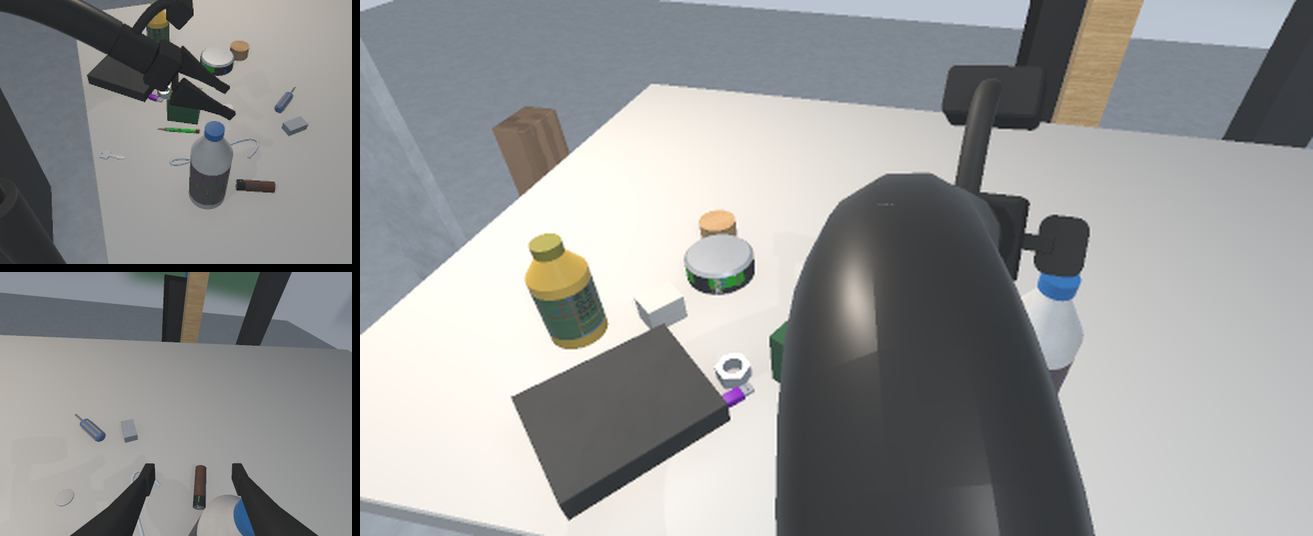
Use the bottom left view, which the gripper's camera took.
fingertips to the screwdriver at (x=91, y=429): 28.9 cm
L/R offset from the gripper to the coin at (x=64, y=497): 20.1 cm left
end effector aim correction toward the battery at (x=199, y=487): 1.1 cm right / 11.4 cm down
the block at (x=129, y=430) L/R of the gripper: left
